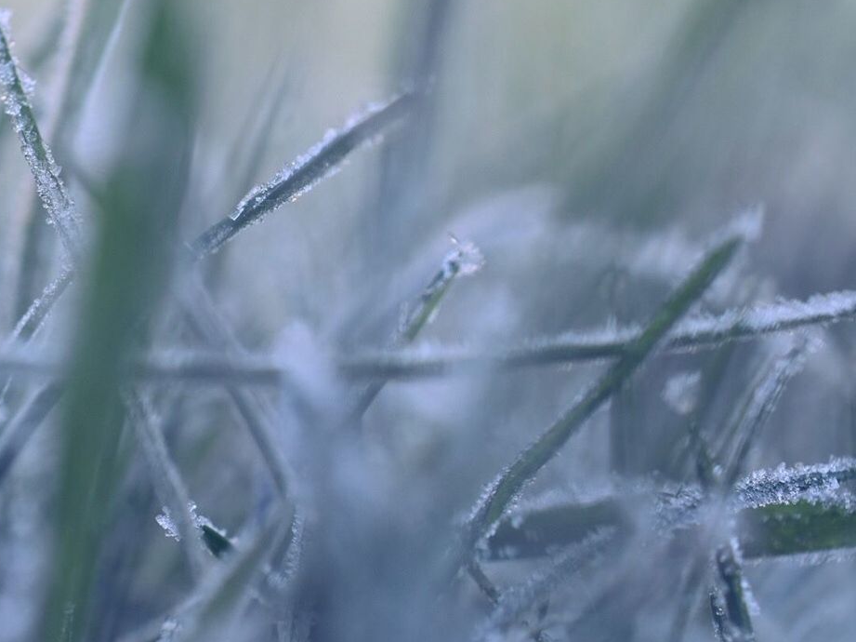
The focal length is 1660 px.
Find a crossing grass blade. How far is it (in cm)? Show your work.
Position in the image: (594, 394)
Edge pixels: (465, 542), (739, 238)
Apparent size = sqrt((739 - 465)^2 + (542 - 238)^2) = 409 px
True size ≈ 2.6 cm
Depth = focal length * true size / apparent size = 1660 * 2.6 / 409 = 10.6 cm
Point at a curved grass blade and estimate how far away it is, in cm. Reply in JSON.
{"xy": [117, 309], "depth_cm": 8.5}
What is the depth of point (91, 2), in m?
0.11
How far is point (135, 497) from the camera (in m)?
0.12
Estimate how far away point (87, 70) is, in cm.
11.5
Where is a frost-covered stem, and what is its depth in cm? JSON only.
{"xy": [28, 328], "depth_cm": 10.9}
